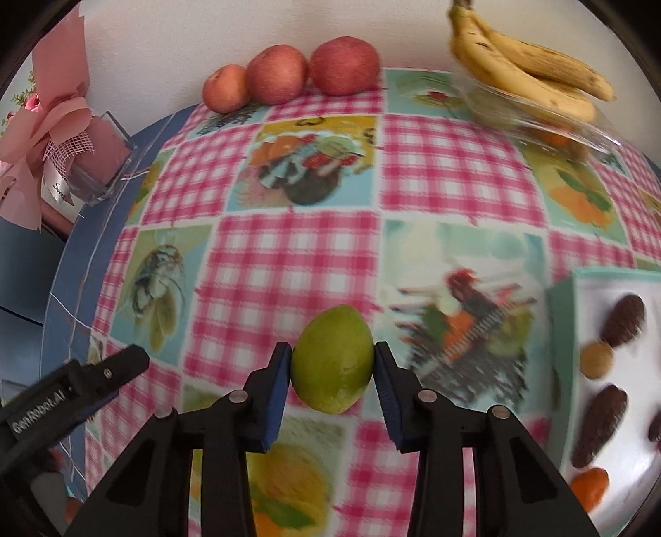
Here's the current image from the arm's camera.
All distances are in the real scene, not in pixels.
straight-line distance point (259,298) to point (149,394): 0.126 metres
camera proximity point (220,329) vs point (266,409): point (266,409)
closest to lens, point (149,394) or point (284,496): point (284,496)
